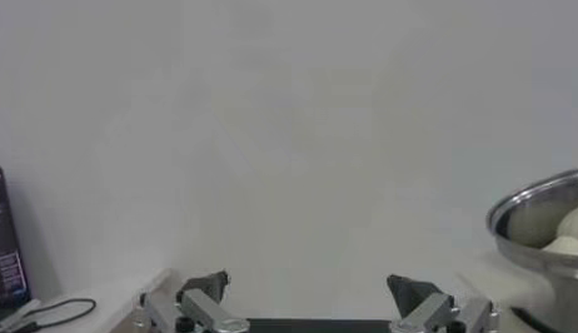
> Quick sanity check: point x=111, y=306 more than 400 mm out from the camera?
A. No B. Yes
B. Yes
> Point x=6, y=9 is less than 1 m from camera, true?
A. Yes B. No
A. Yes
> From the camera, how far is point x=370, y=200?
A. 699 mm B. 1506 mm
A. 699 mm
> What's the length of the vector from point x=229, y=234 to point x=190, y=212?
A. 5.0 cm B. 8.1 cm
B. 8.1 cm
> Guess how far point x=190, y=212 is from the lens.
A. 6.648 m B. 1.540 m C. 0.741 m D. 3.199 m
C. 0.741 m
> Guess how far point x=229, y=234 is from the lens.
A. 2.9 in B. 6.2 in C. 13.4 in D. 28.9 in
D. 28.9 in
